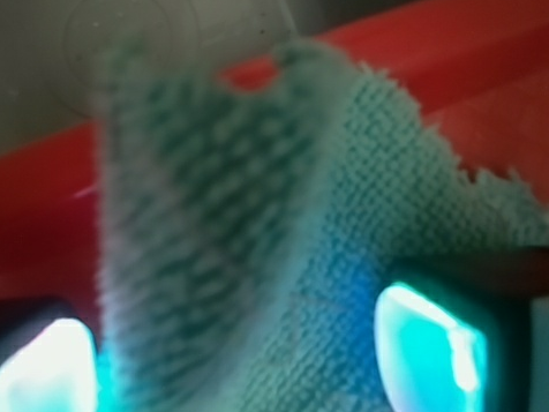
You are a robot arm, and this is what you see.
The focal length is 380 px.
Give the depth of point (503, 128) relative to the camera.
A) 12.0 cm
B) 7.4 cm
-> B
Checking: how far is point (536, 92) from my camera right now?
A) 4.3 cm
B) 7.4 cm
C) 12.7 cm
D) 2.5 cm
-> B
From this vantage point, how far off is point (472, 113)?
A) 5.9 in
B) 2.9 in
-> B
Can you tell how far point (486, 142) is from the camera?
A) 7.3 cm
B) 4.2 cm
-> A
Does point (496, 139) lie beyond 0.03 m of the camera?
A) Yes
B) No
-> A
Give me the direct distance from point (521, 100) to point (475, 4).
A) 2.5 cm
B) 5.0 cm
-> A
